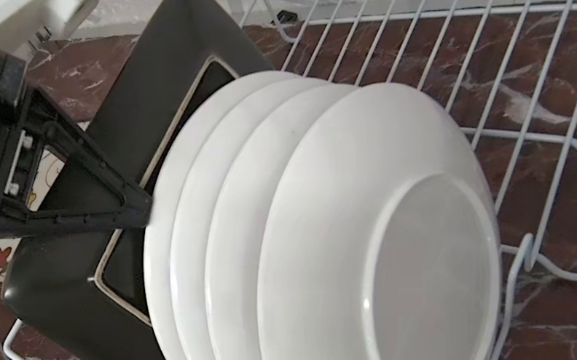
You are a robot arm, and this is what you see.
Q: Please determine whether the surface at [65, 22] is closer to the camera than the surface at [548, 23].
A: Yep
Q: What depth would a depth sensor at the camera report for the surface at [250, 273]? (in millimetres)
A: 225 millimetres
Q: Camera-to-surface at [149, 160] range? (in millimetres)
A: 257 millimetres
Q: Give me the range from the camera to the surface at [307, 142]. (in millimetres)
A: 240 millimetres
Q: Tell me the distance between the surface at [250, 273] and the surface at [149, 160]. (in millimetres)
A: 82 millimetres
